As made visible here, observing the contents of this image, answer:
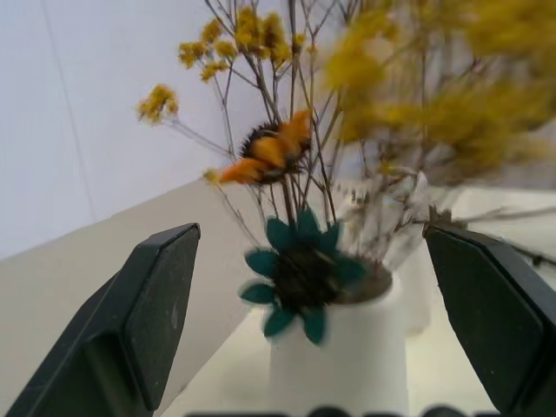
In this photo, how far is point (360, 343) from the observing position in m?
0.159

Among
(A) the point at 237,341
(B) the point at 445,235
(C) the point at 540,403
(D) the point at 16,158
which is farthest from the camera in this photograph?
(D) the point at 16,158

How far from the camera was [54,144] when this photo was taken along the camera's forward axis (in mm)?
554

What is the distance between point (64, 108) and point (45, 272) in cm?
27.5

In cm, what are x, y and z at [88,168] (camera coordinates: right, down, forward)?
(-34.0, -7.3, 61.2)

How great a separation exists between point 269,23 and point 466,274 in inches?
5.99

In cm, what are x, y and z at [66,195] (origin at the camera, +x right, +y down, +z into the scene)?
(-36.1, -2.3, 58.1)

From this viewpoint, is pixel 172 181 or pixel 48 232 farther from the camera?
pixel 172 181

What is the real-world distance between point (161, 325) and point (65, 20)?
66.3 centimetres

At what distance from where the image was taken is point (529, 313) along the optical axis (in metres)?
0.061

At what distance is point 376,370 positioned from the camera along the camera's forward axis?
0.547 feet

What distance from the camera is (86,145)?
1.984 feet

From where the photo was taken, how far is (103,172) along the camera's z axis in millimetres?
641

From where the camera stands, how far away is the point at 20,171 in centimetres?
51.3

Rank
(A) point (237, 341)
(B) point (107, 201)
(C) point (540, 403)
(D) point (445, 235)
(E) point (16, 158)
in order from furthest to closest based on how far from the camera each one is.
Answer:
(B) point (107, 201), (E) point (16, 158), (A) point (237, 341), (D) point (445, 235), (C) point (540, 403)

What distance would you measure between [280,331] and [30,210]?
0.542 meters

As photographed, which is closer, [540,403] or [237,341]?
[540,403]

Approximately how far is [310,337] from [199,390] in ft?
0.560

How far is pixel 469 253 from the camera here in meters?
0.080

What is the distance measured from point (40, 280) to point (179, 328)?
477mm

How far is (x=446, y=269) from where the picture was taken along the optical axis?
0.091 m

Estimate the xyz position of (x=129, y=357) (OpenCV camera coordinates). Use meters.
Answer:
(-0.026, 0.027, 0.061)
